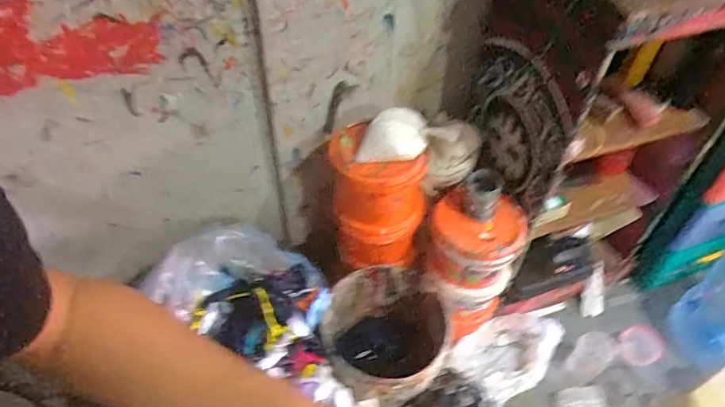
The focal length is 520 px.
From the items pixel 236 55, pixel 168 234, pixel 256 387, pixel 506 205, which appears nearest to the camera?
pixel 256 387

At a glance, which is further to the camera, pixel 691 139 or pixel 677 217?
pixel 677 217

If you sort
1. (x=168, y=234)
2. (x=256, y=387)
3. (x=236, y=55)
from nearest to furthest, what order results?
(x=256, y=387) → (x=236, y=55) → (x=168, y=234)

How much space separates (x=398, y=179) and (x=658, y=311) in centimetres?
99.2

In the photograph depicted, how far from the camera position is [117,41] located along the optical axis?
99.4 centimetres

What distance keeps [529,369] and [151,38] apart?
49.68 inches

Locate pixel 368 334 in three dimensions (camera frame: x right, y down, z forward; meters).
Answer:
(0.017, 0.362, 1.436)

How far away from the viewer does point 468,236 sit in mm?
1252

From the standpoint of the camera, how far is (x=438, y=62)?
4.266ft

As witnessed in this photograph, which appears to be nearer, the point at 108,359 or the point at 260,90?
the point at 108,359

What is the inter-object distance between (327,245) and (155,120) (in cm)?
65.0

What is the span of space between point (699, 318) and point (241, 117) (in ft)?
4.57

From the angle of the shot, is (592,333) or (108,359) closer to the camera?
(108,359)

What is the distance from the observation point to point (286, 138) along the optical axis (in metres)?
1.26

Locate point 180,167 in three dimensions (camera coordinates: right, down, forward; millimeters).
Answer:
(-449, -89, 1285)

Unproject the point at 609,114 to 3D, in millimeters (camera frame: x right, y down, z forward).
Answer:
(582, -210, 1200)

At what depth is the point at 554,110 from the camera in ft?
3.77

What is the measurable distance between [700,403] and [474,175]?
2.950ft

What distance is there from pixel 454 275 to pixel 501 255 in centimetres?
12.3

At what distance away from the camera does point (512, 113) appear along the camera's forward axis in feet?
4.10

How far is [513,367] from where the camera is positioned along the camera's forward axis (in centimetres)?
151.2

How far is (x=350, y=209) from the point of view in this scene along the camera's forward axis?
1199 mm

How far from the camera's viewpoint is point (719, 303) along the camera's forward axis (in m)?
1.47
